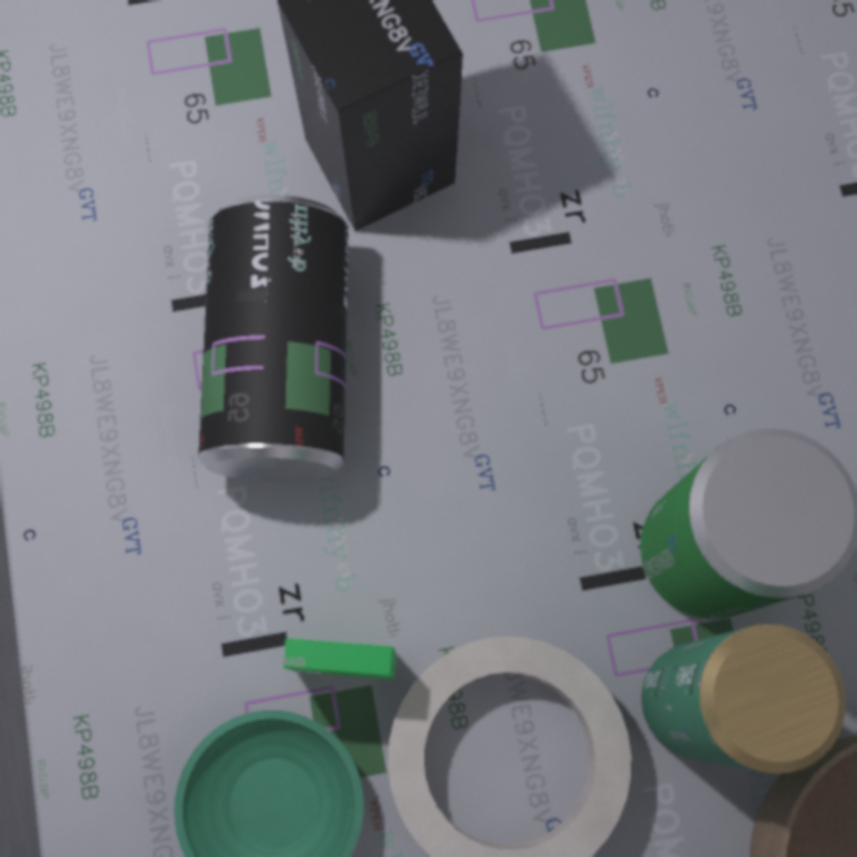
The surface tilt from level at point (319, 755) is 41°.
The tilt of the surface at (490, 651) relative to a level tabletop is 0°.
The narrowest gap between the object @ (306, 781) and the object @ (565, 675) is 1.2 centimeters.
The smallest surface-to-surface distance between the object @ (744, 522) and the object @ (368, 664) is 12.3 centimeters.
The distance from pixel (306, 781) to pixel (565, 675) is 12.7 centimeters.
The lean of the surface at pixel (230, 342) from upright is 59°.
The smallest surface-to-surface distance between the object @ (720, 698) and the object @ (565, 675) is 1.2 centimeters.
